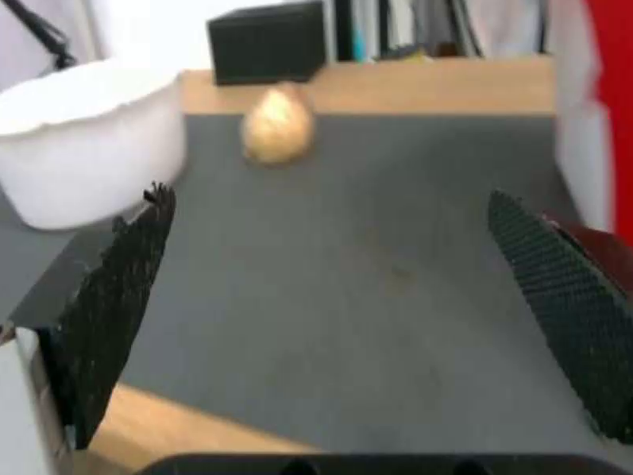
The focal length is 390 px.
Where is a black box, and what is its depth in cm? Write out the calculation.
Position in the image: (272, 44)
Endpoints: (211, 51), (324, 39)
Size in the image = sqrt((324 - 211)^2 + (51 - 39)^2) = 114 px
Actual size ≈ 21.8 cm
Depth = focal length * actual size / size in the image = 390 * 21.8 / 114 = 74.6 cm
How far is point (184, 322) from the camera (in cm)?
28.2
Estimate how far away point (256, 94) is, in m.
0.681
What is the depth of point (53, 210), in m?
0.392
